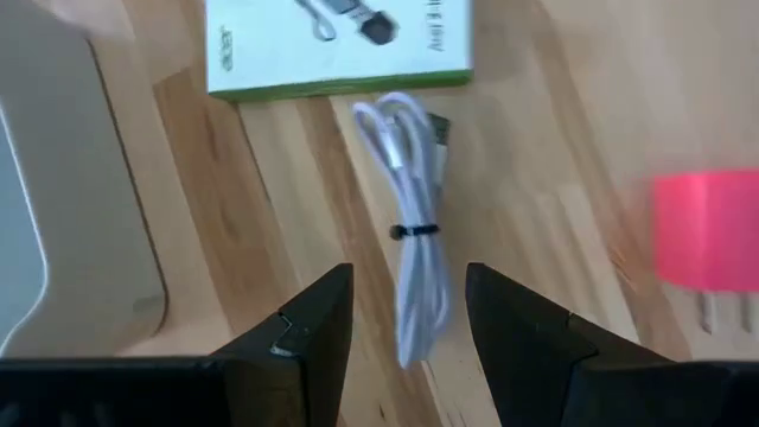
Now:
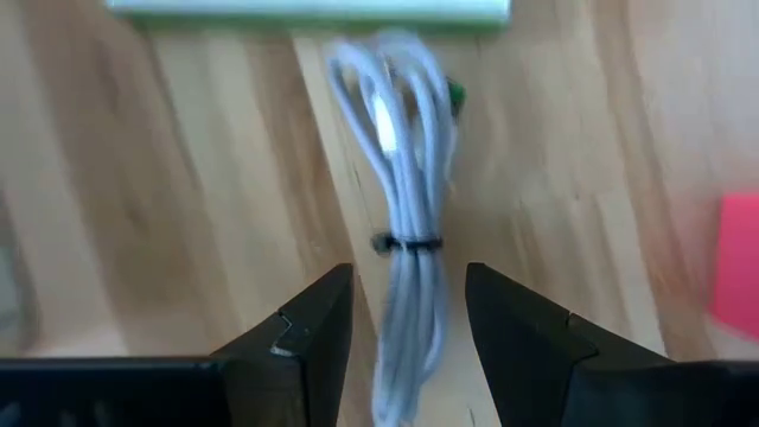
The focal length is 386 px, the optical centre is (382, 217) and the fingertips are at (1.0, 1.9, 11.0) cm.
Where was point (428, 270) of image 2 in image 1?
[428, 248]
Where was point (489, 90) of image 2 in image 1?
[468, 121]
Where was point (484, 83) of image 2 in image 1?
[464, 116]
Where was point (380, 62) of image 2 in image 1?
[381, 108]
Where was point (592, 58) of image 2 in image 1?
[541, 90]
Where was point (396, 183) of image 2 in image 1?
[403, 188]
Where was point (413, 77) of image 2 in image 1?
[405, 116]
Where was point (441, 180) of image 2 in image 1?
[432, 183]
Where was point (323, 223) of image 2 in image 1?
[357, 223]
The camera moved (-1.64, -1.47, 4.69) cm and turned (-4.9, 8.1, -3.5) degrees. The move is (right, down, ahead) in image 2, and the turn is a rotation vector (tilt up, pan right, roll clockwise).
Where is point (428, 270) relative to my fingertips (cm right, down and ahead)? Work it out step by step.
Match in image 1: (428, 248)
Lens distortion: small
With the camera's turn undone = (428, 248) rotated by (4.9, -8.1, 3.5) degrees = (372, 216)
Parallax in x = 372 − 428 = -56 px
Pixels from centre = 372 − 382 = -10 px
Depth = (focal length × move right − pixels from centre × move ahead) / parallax = (386 × (-1.64) − (-10) × 4.69) / (-56) = (-633.04 − (-46.9)) / (-56) = -586.14 / (-56) = 10.5 cm
Right of the camera = (x − centre x) × depth / focal length = (428 − 382) × 10.5 / 386 = 1.3 cm
Down from the camera = (y − centre y) × depth / focal length = (270 − 217) × 10.5 / 386 = 1.4 cm
Offset = (right, down, depth) − fingertips = (1.3, 1.4, 10.5) − (1.0, 1.9, 11.0) = (0.3, -0.5, -0.5) cm
Between the fingers? yes
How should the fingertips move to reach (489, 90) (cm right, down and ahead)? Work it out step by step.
Match in image 1: (468, 121)
Lens distortion: small
With the camera's turn undone = (468, 121) rotated by (4.9, -8.1, 3.5) degrees = (420, 92)
Parallax in x = 420 − 489 = -69 px
Pixels from centre = 420 − 382 = 38 px
Depth = (focal length × move right − pixels from centre × move ahead) / parallax = (386 × (-1.64) − 38 × 4.69) / (-69) = (-633.04 − 178.22) / (-69) = -811.26 / (-69) = 11.8 cm
Right of the camera = (x − centre x) × depth / focal length = (489 − 382) × 11.8 / 386 = 3.3 cm
Down from the camera = (y − centre y) × depth / focal length = (90 − 217) × 11.8 / 386 = -3.9 cm
Offset = (right, down, depth) − fingertips = (3.3, -3.9, 11.8) − (1.0, 1.9, 11.0) = (2.3, -5.8, 0.8) cm
Between the fingers? no
